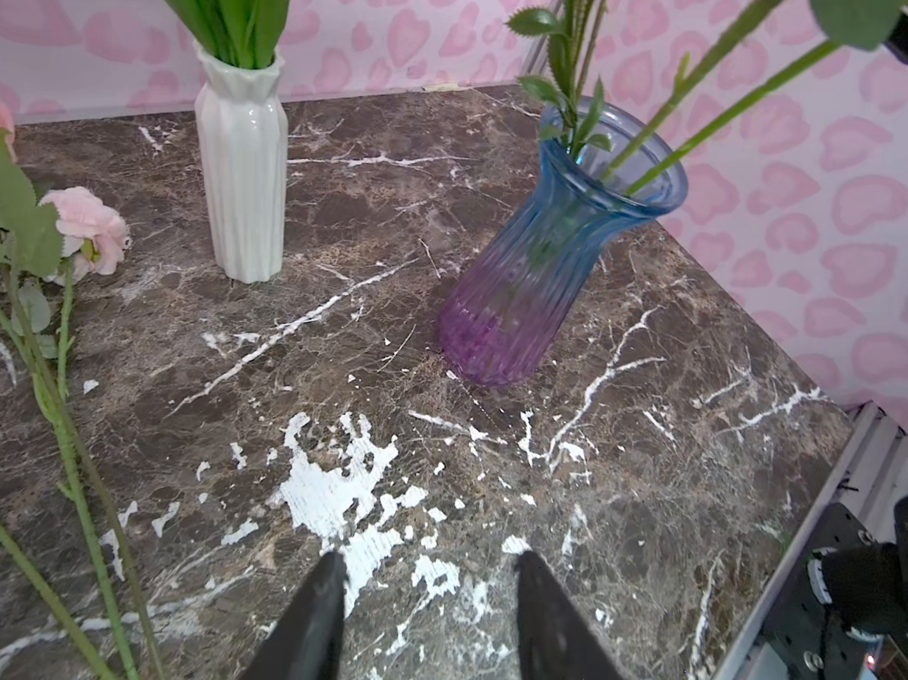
<question>Putting the ruffled pink flower at (88, 221) into the spot the white vase currently occupies means moving it which way in the image, left or right?</question>
<answer>right</answer>
<question>Which edge of the white vase, left or right as the camera sees it, should a person grab to hold it at the end nearest the gripper?</question>
<answer>right</answer>
<question>With the gripper at the image centre, which of its sides is less likely to bump the ruffled pink flower at (88, 221), left or right?</question>
<answer>right</answer>
